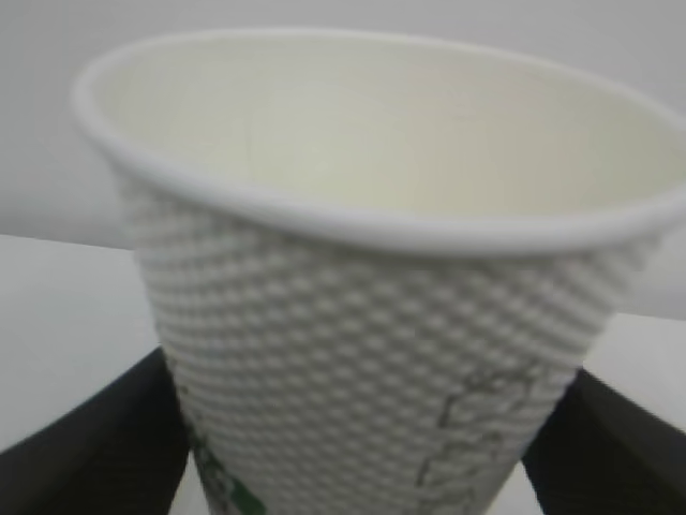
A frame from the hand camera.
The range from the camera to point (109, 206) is 28 centimetres.
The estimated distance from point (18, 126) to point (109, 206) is 6 centimetres.
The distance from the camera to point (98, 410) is 8 centimetres.
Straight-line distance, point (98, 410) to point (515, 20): 21 centimetres.
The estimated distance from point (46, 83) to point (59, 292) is 10 centimetres.
